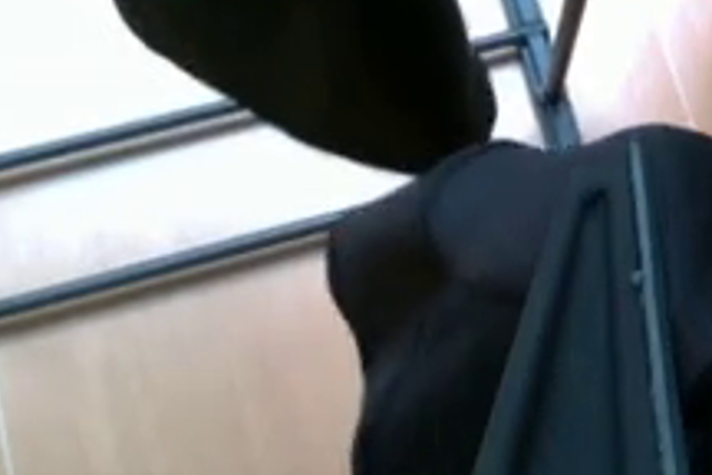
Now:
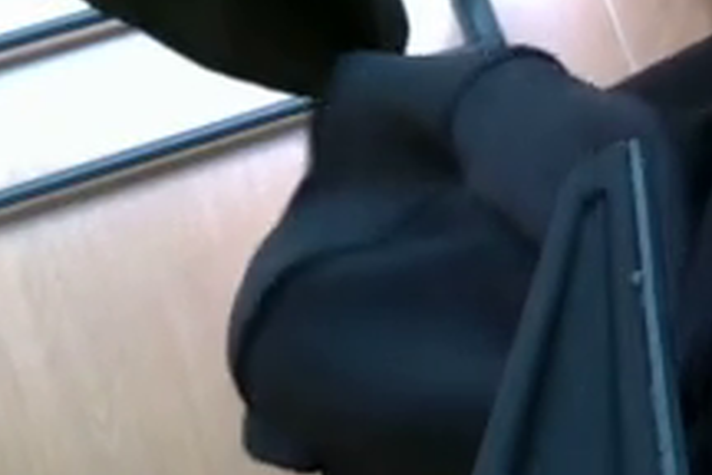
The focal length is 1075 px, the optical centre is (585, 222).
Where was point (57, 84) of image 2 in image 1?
[160, 177]
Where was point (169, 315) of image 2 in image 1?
[242, 408]
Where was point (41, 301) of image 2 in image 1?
[119, 388]
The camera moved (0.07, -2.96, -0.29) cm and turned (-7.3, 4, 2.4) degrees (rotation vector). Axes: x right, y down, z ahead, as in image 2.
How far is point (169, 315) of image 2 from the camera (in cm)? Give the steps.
Match in image 1: (242, 408)
Lens distortion: small
Corrected for the turn = (242, 408) rotated by (7.3, -4, -2.4) degrees = (168, 288)
Disparity in y = 288 - 315 = -27 px
Pixels from centre = 288 - 222 = 66 px
Depth = (focal length * move down - pixels from centre * move ahead) / disparity = (1075 * (-2.96) - 66 * (-0.29)) / (-27) = (-3182 - (-19.14)) / (-27) = -3162.86 / (-27) = 117.1 cm
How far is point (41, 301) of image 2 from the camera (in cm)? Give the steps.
Match in image 1: (119, 388)
Lens distortion: small
Corrected for the turn = (119, 388) rotated by (7.3, -4, -2.4) degrees = (38, 274)
Disparity in y = 274 - 301 = -27 px
Pixels from centre = 274 - 222 = 52 px
Depth = (focal length * move down - pixels from centre * move ahead) / disparity = (1075 * (-2.96) - 52 * (-0.29)) / (-27) = (-3182 - (-15.08)) / (-27) = -3166.92 / (-27) = 117.3 cm
